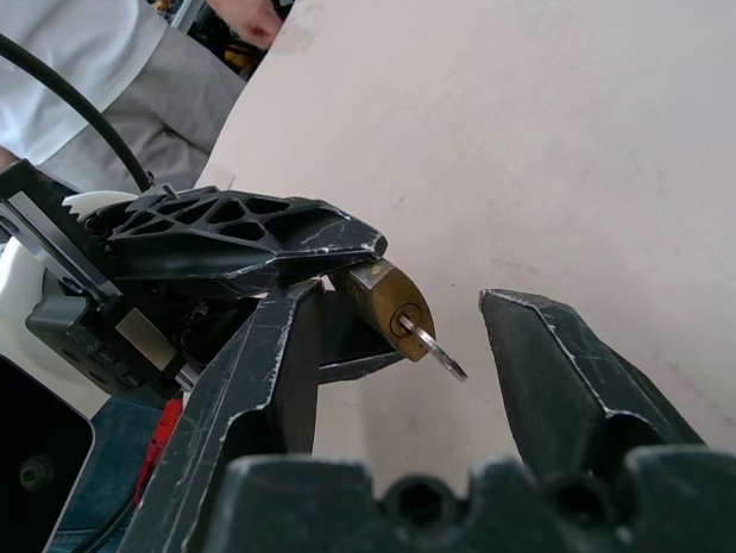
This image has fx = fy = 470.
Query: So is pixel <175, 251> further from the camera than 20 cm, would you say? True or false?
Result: false
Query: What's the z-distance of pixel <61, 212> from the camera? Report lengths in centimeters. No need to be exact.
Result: 11 cm
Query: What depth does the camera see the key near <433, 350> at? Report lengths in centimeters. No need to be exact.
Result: 10 cm
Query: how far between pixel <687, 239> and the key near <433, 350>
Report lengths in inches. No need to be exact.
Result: 4 in
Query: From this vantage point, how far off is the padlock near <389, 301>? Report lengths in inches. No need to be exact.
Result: 4 in
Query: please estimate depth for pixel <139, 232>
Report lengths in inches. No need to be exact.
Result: 5 in
